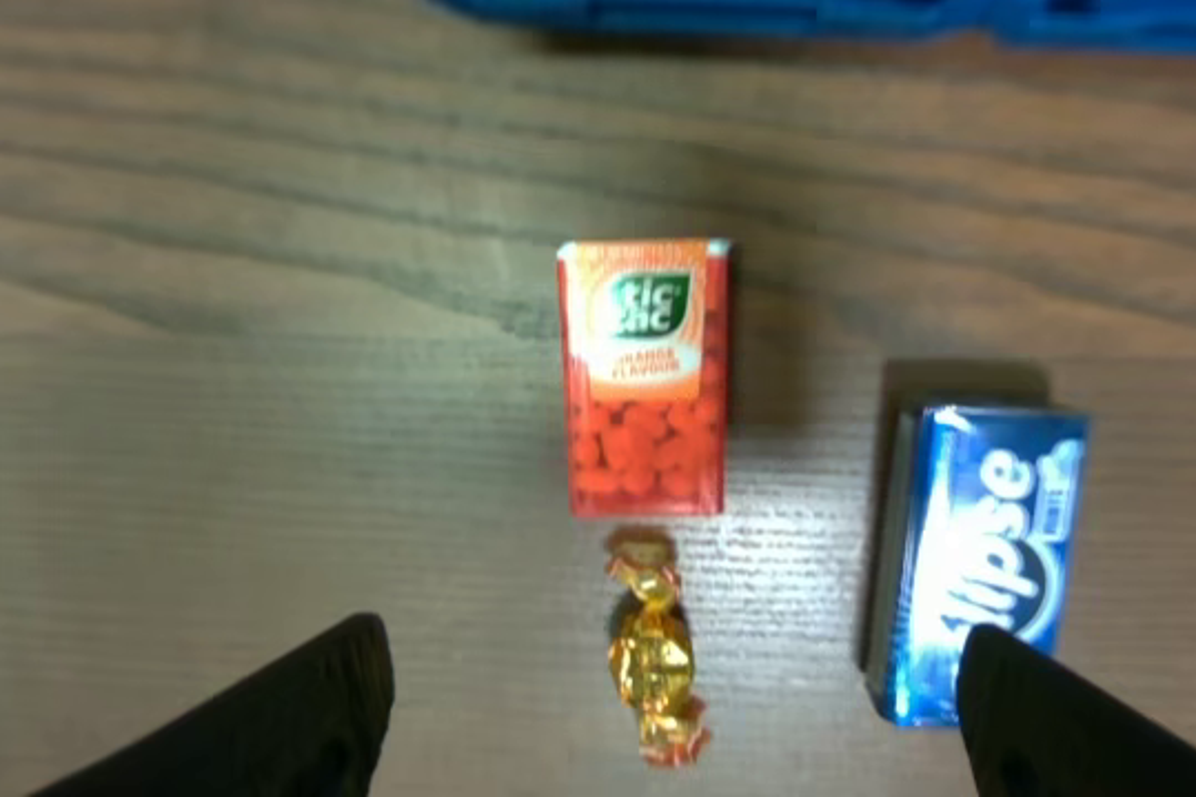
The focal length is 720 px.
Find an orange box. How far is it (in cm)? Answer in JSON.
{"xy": [642, 376], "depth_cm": 16.1}
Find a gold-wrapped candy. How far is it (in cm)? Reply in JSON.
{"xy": [653, 678], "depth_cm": 17.8}
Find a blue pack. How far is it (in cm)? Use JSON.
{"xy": [975, 562], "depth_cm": 15.8}
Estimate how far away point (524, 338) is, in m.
0.175
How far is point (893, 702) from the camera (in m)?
0.164
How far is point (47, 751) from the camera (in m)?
0.191
